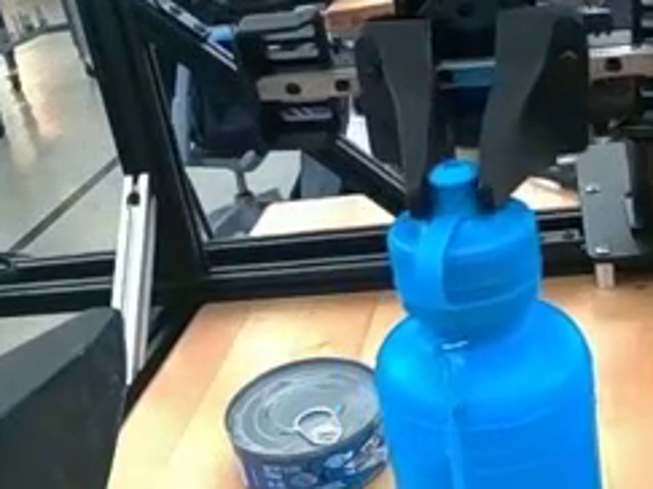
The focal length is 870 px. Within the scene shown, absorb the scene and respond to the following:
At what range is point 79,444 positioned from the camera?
93 mm

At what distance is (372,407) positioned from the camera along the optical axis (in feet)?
1.48

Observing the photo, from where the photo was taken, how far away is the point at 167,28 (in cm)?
58.6

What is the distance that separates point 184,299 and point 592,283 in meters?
0.30

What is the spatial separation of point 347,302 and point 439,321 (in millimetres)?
366

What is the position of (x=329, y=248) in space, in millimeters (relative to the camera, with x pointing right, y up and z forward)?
(2, -2, 673)

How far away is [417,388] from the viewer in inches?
10.68

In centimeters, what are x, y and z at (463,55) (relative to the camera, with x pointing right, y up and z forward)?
(4.9, 6.8, 30.9)

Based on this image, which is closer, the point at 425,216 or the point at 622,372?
the point at 425,216

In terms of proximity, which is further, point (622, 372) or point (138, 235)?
point (138, 235)

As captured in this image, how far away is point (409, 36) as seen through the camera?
0.996ft

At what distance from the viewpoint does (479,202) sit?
264 mm

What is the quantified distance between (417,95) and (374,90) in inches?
1.05

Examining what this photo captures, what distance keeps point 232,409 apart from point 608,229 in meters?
0.29

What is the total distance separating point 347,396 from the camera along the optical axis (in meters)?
0.47

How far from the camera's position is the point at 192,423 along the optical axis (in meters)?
0.53

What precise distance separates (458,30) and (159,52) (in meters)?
0.34

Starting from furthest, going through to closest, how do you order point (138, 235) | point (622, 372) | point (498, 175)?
point (138, 235) → point (622, 372) → point (498, 175)

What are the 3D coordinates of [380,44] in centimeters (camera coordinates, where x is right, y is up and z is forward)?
(1.9, 7.2, 30.8)

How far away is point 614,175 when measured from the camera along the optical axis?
2.174ft

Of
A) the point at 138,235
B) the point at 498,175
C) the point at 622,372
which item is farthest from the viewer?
the point at 138,235

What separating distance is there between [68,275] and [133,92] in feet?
0.64
